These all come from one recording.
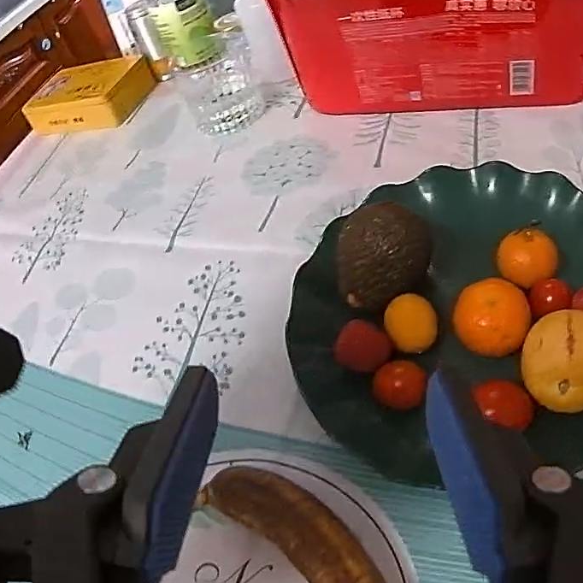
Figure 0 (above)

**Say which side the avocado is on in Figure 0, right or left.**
right

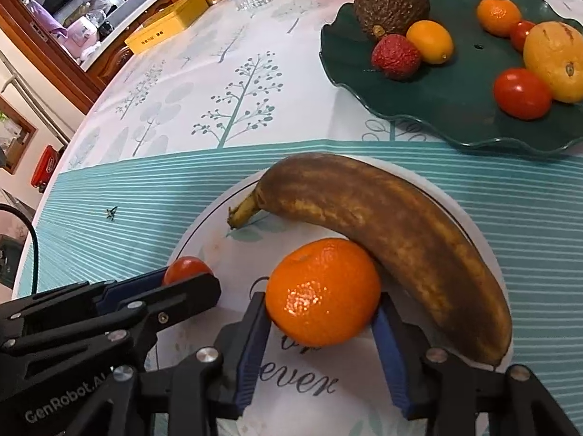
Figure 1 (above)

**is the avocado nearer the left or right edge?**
right

